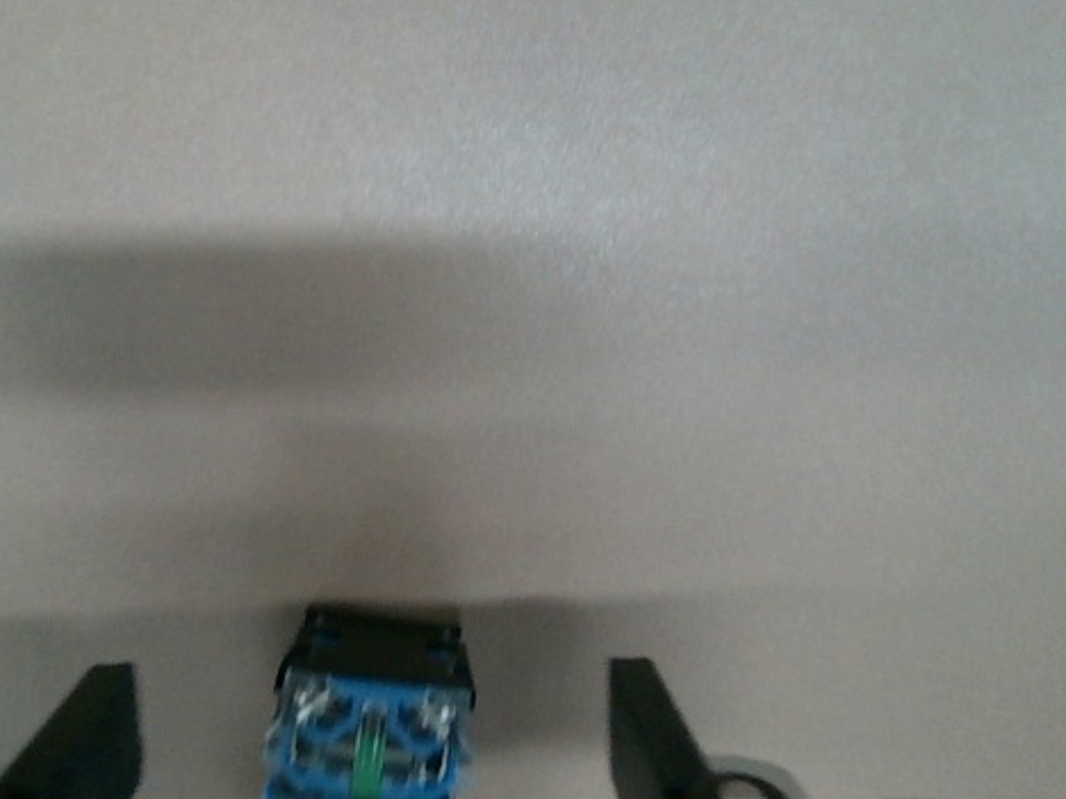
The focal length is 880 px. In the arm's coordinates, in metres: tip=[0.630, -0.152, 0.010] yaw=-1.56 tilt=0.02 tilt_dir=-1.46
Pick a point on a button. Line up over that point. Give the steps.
Button: pixel (370, 770)
Spot straight below the gripper: (373, 683)
Gap right in the image: about 0.000 m
Gap up in the image: about -0.005 m
Image right, in the arm's axes = (cos(yaw), sin(yaw)) = (cos(-1.56), sin(-1.56)) = (0.011, -1.000)
Image up, in the arm's axes = (-sin(yaw), cos(yaw)) = (1.000, 0.011)
Move = gap right * image right + gap up * image up = 0.000 * (0.011, -1.000) + (-0.005) * (1.000, 0.011) = (-0.005, 0.000) m
Goal = tip + move = (0.630, -0.152) + (-0.005, 0.000) = (0.625, -0.152) m
Distance to move = sqrt((-0.005)^2 + 0.000^2) = 0.005 m
Lined up before the move (within 0.02 m)? 0.005 < 0.02, so yes
